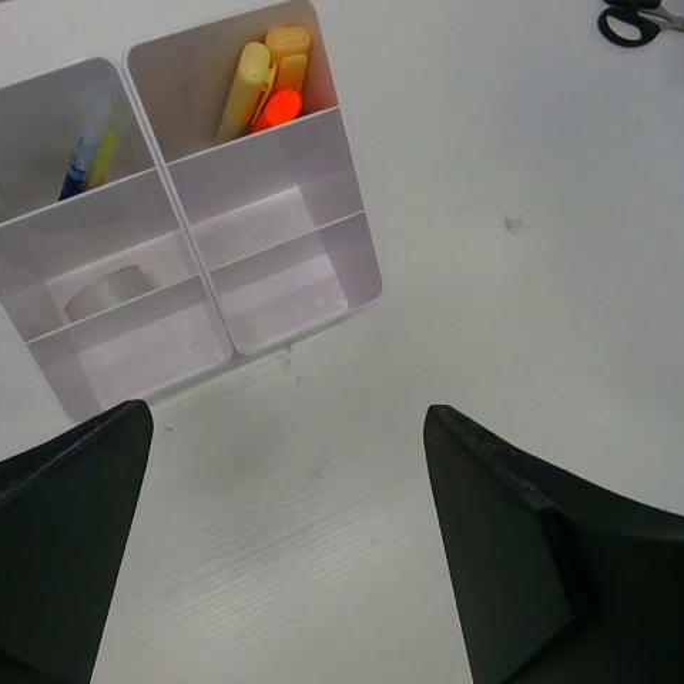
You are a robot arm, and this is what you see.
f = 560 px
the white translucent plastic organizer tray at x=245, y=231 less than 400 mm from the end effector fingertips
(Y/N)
Y
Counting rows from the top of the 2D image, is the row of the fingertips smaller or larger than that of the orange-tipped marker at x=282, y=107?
larger
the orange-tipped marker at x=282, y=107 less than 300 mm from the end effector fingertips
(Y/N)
Y
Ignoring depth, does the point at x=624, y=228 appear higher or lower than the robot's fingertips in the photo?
higher
